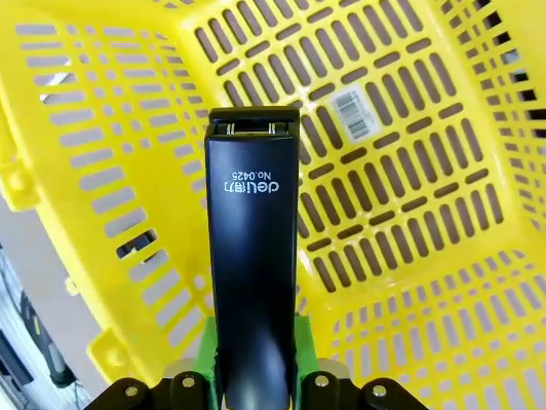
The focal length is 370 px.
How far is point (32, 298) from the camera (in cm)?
44.2
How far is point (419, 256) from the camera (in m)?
0.28
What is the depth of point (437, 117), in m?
0.25
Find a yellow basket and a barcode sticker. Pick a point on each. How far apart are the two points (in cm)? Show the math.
Yellow basket: pixel (441, 240), depth ≈ 27.1 cm
Barcode sticker: pixel (352, 105), depth ≈ 26.1 cm
Offset in the image plane ≈ 12.6 cm
Depth offset = 27.1 - 26.1 = 1.0 cm
Total distance = √(offset in the image plane² + depth offset²) = √(12.6² + 1.0²) = 12.6 cm
